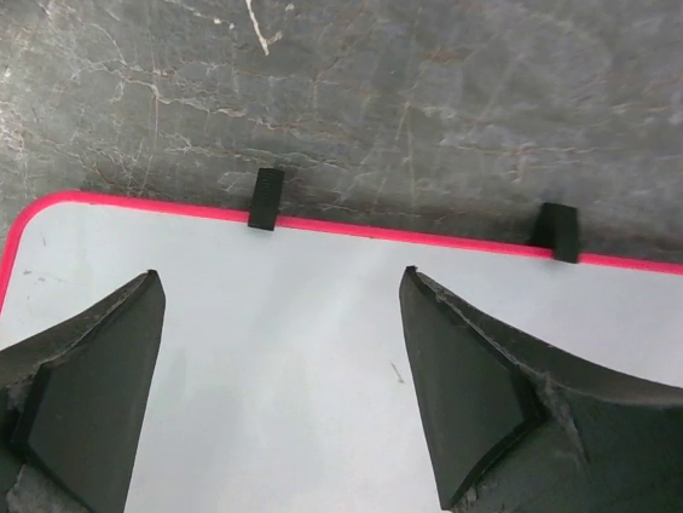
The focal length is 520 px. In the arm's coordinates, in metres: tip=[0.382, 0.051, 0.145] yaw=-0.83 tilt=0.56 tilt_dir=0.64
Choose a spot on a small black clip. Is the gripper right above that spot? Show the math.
Small black clip: pixel (262, 211)
Spot straight below the gripper: (269, 184)
Error right in the image: about -0.004 m
Error up in the image: about -0.011 m
Image right, in the arm's axes = (cos(yaw), sin(yaw)) = (cos(-0.83), sin(-0.83)) = (0.675, -0.738)
Image up, in the arm's axes = (-sin(yaw), cos(yaw)) = (0.738, 0.675)
Move = error right * image right + error up * image up = -0.004 * (0.675, -0.738) + (-0.011) * (0.738, 0.675) = (-0.011, -0.004) m
Target = tip + move = (0.382, 0.051) + (-0.011, -0.004) = (0.371, 0.047) m
Distance to move = sqrt((-0.011)^2 + (-0.004)^2) = 0.012 m
Lined up (within 0.02 m)? 0.012 < 0.02, so yes
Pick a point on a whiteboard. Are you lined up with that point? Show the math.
Whiteboard: pixel (281, 431)
Spot straight below the gripper: (269, 184)
Error right in the image: about 0.002 m
Error up in the image: about -0.102 m
Image right, in the arm's axes = (cos(yaw), sin(yaw)) = (cos(-0.83), sin(-0.83)) = (0.675, -0.738)
Image up, in the arm's axes = (-sin(yaw), cos(yaw)) = (0.738, 0.675)
Move = error right * image right + error up * image up = 0.002 * (0.675, -0.738) + (-0.102) * (0.738, 0.675) = (-0.074, -0.070) m
Target = tip + move = (0.382, 0.051) + (-0.074, -0.070) = (0.308, -0.019) m
Distance to move = sqrt((-0.074)^2 + (-0.070)^2) = 0.102 m
Lined up (within 0.02 m)? 0.102 >= 0.02, so no
